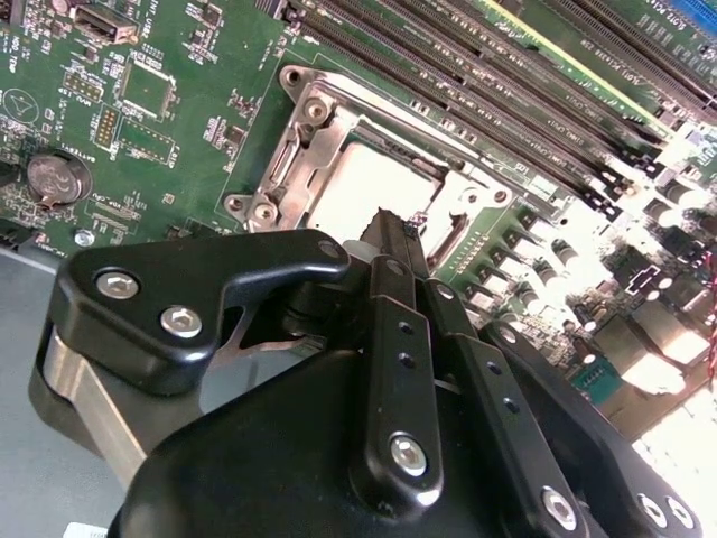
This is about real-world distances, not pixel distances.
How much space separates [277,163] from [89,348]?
114 millimetres

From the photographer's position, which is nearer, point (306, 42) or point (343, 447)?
point (343, 447)

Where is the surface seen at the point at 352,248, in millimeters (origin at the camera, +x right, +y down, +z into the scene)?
(-1, -5, 133)

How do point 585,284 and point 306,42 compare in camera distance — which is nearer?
point 306,42

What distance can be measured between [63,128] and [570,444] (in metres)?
0.197

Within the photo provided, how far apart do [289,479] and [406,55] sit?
141 mm

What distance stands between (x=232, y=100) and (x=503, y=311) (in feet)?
0.500

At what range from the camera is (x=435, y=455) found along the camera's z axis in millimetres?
66

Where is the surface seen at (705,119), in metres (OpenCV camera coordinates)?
(0.130, -0.055, 0.164)

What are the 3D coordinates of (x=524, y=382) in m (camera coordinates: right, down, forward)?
(0.040, 0.027, 0.104)

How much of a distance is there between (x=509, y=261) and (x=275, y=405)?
0.148m

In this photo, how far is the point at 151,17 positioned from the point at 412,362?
0.146 metres

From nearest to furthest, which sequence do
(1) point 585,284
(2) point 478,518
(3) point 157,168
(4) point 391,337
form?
(2) point 478,518, (4) point 391,337, (3) point 157,168, (1) point 585,284

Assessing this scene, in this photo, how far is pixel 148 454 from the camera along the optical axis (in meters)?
0.062

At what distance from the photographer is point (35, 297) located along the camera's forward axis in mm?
179

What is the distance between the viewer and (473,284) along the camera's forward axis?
206 mm

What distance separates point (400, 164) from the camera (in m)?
0.169

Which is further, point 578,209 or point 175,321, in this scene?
point 578,209

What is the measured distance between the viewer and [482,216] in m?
0.189

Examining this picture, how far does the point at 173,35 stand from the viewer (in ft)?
0.499

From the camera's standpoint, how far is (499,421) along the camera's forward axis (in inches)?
3.04

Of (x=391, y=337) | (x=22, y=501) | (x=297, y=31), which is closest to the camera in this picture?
(x=391, y=337)

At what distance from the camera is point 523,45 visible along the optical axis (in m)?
0.151
